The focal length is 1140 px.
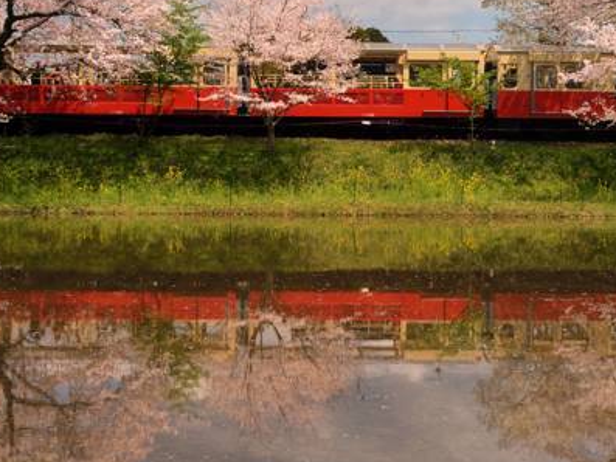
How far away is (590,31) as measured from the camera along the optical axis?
37527 mm

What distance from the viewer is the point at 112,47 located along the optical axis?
1537 inches

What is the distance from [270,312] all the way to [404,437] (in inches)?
265

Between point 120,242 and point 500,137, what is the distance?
1955 centimetres

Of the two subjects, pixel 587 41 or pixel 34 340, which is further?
pixel 587 41

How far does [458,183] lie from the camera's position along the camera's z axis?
37303 millimetres

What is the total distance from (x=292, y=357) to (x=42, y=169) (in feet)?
87.1

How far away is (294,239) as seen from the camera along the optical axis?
27313mm

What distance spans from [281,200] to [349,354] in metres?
21.4

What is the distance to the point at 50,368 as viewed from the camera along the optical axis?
41.9 ft

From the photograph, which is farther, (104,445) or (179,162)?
(179,162)

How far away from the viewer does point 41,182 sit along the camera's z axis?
37693 millimetres

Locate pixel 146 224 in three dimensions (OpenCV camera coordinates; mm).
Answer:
(-4368, -203, 31246)

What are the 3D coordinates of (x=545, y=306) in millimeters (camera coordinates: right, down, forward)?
(3602, 1139, 17111)

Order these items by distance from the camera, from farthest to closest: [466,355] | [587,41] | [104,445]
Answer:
1. [587,41]
2. [466,355]
3. [104,445]

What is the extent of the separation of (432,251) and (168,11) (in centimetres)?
1860

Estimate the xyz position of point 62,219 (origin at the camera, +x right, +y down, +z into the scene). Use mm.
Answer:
(-6895, -345, 32563)

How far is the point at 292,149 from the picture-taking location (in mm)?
39486

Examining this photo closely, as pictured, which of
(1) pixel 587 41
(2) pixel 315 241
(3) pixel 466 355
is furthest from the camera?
(1) pixel 587 41

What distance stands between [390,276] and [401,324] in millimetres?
4892

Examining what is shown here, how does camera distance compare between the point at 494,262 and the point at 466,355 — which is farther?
the point at 494,262

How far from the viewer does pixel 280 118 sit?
137ft

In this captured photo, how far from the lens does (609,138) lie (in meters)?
41.5
